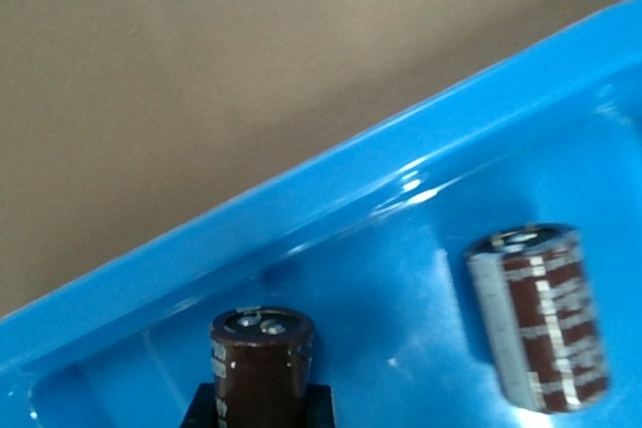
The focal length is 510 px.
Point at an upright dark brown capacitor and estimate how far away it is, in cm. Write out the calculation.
Pixel: (264, 346)
Edge pixels: (218, 424), (306, 424)
Size in pixels = 306 − 218 = 88 px
Actual size ≈ 2.4 cm
Distance from the camera = focal length × actual size / size in pixels = 510 × 2.4 / 88 = 13.9 cm
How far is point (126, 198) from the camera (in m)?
0.163
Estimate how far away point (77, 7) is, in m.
0.153
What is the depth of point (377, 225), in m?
0.156
